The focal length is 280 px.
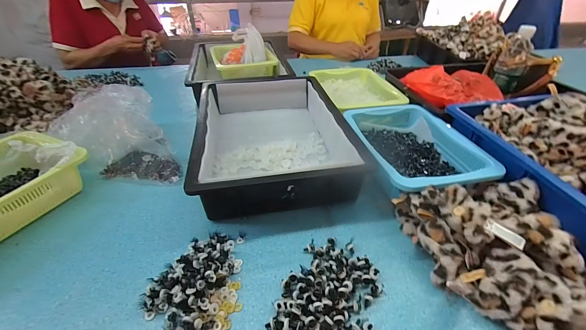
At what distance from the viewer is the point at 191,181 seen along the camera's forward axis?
1.373 ft

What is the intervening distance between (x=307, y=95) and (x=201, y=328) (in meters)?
0.62

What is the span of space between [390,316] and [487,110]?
460 millimetres

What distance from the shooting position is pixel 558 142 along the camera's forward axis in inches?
18.49

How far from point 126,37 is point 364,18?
3.464ft

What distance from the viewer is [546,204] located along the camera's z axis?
420mm

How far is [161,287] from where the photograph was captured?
0.37 meters

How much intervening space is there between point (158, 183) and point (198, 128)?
135mm

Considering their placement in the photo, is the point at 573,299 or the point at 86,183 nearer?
the point at 573,299

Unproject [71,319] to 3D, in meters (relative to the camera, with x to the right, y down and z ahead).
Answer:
(-0.279, 0.194, 0.348)

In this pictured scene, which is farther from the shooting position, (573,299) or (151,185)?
(151,185)

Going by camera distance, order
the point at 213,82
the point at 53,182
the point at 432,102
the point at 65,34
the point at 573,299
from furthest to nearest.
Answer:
the point at 65,34
the point at 213,82
the point at 432,102
the point at 53,182
the point at 573,299

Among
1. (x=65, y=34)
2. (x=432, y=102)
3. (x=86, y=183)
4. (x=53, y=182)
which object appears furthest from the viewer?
(x=65, y=34)

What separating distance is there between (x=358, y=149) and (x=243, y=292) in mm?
308

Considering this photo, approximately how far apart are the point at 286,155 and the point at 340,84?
38.9 cm

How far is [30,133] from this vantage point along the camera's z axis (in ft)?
1.95

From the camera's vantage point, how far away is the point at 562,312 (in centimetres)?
30.1

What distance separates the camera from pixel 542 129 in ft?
1.63

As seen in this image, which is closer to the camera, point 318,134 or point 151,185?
point 151,185

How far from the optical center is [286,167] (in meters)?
0.57

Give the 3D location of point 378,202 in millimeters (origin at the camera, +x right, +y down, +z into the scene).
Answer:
(157, 68, 510)

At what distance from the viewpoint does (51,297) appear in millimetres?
371

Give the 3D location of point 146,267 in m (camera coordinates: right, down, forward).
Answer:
(-0.215, 0.150, 0.404)
